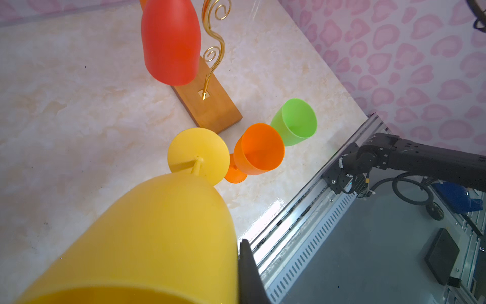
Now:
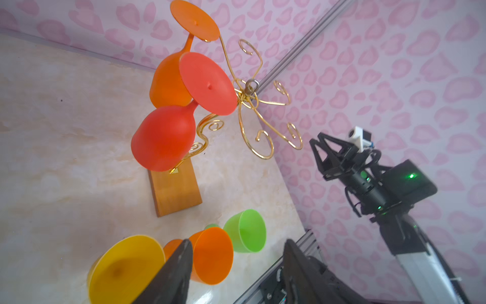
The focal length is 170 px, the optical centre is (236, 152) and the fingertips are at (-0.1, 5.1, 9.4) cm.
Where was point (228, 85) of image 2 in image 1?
out of view
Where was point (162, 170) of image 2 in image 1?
[184, 82]
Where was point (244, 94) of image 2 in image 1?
out of view
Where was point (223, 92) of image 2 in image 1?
out of view
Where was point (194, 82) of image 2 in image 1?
out of view
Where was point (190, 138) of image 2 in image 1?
[194, 23]
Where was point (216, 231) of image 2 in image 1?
[259, 127]
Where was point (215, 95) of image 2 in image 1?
out of view
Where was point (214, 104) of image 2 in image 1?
out of view
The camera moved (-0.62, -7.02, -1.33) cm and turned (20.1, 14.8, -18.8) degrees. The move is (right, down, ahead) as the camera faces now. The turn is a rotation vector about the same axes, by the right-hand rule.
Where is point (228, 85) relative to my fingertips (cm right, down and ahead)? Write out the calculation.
Match in image 1: out of view, so can't triangulate
Depth by eye: about 21.6 cm
Right of the camera: about -1.0 cm
Down from the camera: about -7.9 cm
From the fingertips = (right, down, depth) - fingertips = (-1.0, -7.9, 21.6) - (-0.1, 5.1, 9.4) = (-0.9, -13.0, 12.2) cm
Between the fingers? no
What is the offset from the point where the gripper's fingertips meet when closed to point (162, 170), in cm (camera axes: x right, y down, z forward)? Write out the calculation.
Match in image 1: (184, 82)
Lens distortion: small, but non-square pixels can throw off triangulation
Depth by eye: about 28.3 cm
Right of the camera: about -12.3 cm
Down from the camera: about 2.8 cm
From the fingertips = (right, down, depth) - fingertips = (-12.3, 2.8, 28.3) - (-0.1, 5.1, 9.4) = (-12.2, -2.3, 18.9) cm
Between the fingers? no
